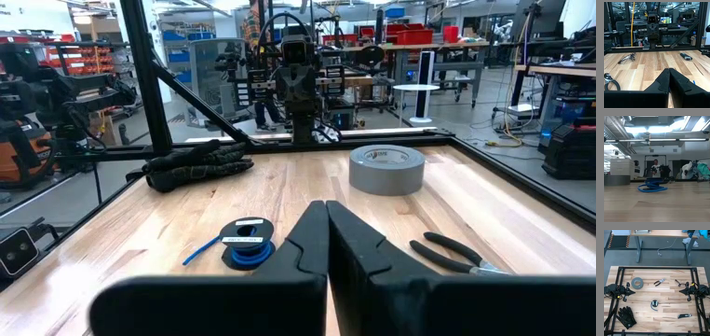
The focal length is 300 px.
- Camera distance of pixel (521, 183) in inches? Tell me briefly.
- The depth is 20.2 inches.
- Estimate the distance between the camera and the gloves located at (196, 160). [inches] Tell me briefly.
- The gloves located at (196, 160) sit about 23.6 inches away.
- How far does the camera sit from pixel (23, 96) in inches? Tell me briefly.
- 23.5 inches, roughly.
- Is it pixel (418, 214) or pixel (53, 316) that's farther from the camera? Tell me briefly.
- The farther one is pixel (418, 214).
